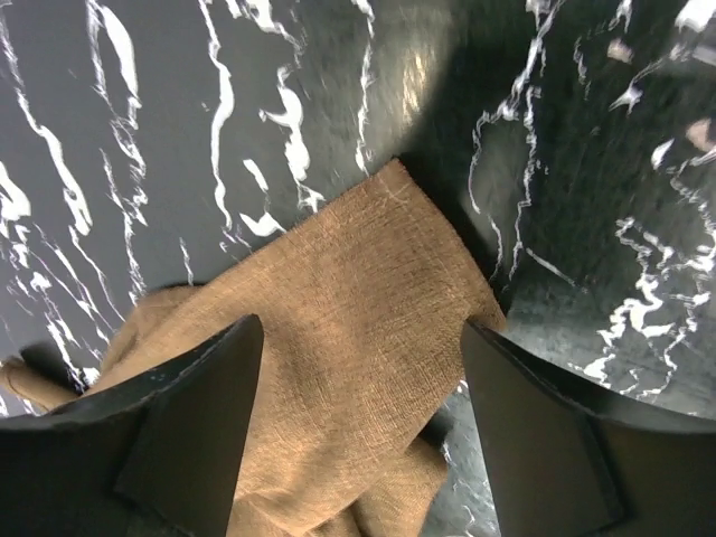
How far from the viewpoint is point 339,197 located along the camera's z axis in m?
0.148

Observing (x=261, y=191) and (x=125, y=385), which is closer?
(x=125, y=385)

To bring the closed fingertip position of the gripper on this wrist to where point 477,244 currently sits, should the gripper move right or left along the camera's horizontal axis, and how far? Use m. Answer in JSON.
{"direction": "right", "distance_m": 0.038}

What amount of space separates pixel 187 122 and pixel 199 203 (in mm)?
32

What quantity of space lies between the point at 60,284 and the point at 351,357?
0.199 metres

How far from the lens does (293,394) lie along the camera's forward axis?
17.3 cm

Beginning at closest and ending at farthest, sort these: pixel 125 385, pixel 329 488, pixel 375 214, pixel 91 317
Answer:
pixel 125 385
pixel 375 214
pixel 329 488
pixel 91 317

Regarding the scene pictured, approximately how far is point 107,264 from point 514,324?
0.659 ft

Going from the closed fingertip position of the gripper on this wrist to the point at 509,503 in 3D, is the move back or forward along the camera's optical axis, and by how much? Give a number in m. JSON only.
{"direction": "back", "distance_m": 0.048}

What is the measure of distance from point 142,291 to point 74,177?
0.062 m

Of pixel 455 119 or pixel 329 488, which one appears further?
pixel 329 488

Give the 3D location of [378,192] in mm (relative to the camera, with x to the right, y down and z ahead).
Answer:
(5, -25, 139)

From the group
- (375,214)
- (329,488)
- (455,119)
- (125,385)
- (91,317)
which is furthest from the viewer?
(91,317)

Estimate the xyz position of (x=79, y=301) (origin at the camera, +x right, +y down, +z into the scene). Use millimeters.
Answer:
(-168, 17, 258)

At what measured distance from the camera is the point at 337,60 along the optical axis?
12.5cm

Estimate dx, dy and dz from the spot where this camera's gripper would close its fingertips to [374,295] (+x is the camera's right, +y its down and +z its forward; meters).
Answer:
(0.006, -0.012, 0.003)

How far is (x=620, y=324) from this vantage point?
0.132 metres

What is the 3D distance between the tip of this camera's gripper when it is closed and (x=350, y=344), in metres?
0.015

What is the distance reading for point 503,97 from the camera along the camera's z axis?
11.3cm

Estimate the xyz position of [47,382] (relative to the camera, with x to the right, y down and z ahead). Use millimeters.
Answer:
(-241, 83, 331)

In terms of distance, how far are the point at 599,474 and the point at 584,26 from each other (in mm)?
95

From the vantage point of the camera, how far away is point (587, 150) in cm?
11.2

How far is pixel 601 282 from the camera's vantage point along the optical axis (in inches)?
5.03

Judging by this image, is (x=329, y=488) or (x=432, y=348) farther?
(x=329, y=488)

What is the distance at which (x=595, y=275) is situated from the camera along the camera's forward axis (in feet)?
0.418

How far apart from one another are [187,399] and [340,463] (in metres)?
0.103

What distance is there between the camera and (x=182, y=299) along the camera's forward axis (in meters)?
0.204
